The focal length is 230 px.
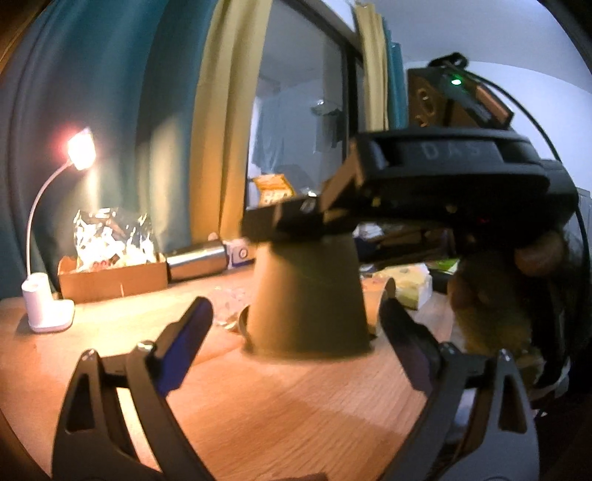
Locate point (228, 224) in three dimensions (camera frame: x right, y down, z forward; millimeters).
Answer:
(-189, -47, 638)

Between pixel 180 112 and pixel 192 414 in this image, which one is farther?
pixel 180 112

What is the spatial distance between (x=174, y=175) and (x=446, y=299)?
0.687 meters

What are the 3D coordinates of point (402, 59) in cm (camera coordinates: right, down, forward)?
(89.7, -150.7, 127.2)

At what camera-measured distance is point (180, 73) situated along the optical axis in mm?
373

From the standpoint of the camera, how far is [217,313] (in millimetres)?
347

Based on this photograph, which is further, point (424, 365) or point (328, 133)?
point (328, 133)

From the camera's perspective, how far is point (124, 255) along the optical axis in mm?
391

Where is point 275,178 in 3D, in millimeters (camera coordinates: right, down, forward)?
(-49, -161, 571)

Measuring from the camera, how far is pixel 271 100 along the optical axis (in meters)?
1.541

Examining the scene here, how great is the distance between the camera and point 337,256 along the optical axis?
0.106 metres

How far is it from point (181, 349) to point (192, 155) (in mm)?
516

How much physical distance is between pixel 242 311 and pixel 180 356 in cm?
21.7

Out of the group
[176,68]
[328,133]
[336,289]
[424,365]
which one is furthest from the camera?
[328,133]

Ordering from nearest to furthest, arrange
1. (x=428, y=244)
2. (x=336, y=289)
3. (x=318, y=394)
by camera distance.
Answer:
(x=336, y=289) < (x=428, y=244) < (x=318, y=394)

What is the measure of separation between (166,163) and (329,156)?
1.259m

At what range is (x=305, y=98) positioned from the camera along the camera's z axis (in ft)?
4.894

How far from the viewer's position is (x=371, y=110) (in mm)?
1145

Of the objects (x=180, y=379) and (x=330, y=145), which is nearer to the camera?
(x=180, y=379)

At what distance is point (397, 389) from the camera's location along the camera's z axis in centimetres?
20.3

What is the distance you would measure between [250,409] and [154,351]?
167 mm

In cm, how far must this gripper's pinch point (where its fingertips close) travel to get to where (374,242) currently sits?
7.0

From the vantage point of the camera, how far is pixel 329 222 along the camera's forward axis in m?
0.096

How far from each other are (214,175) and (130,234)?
0.262 meters

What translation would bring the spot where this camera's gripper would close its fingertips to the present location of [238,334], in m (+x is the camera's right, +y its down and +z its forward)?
(-0.086, 0.108, 0.189)

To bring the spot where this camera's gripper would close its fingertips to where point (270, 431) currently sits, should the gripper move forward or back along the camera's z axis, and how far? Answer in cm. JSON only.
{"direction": "forward", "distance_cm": 2.2}

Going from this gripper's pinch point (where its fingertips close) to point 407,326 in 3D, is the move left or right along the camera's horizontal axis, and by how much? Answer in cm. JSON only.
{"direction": "right", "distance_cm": 5.1}
